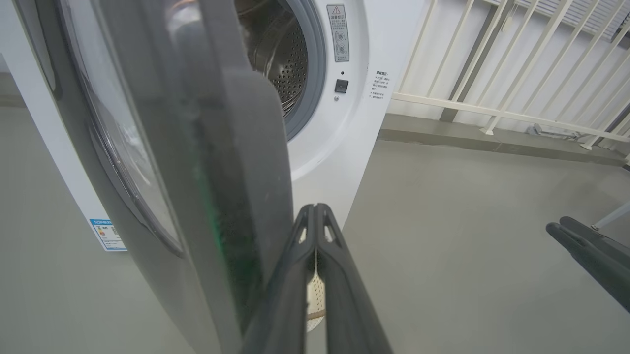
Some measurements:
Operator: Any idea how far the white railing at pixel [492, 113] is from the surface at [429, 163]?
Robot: The distance is about 0.75m.
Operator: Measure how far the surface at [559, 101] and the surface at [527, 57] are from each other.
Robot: 0.55m
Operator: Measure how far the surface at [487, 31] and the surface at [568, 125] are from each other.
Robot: It's about 1.20m.
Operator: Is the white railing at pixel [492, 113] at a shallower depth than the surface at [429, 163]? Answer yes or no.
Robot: no
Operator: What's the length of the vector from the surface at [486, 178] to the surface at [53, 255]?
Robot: Around 1.78m, point to point.
